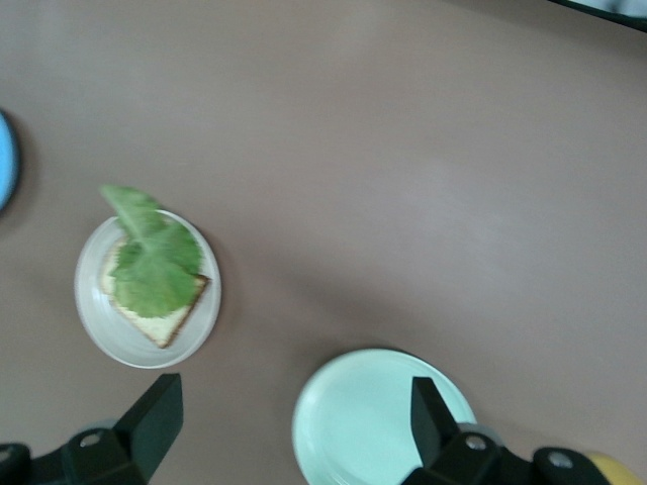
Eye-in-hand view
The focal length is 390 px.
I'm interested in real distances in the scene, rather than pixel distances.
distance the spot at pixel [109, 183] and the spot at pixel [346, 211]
32.5cm.
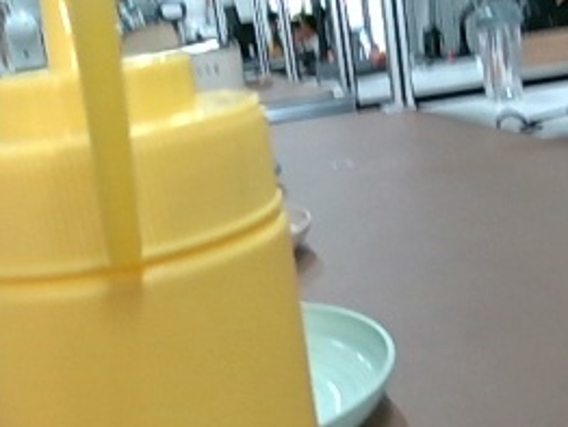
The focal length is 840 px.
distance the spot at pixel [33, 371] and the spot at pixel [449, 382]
30.3cm.
